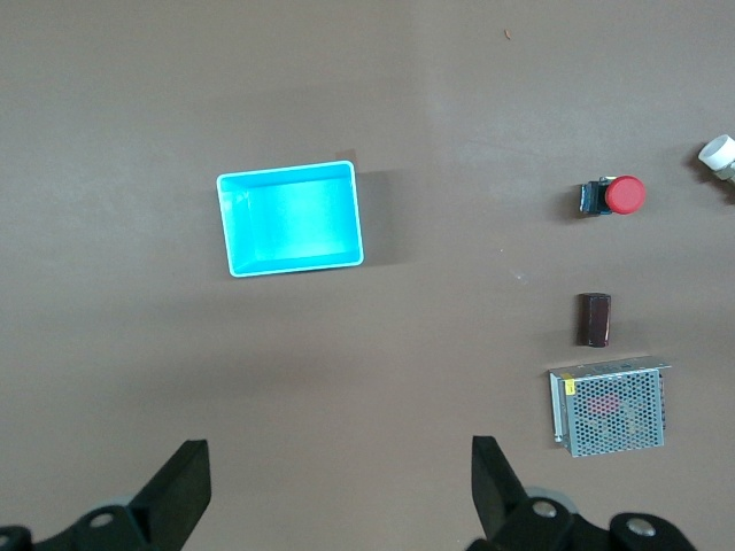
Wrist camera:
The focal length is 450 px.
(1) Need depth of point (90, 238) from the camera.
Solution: 54.8 cm
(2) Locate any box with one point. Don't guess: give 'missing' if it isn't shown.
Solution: (292, 217)
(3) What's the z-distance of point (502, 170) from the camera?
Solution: 52.4 cm
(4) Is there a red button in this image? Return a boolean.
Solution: true
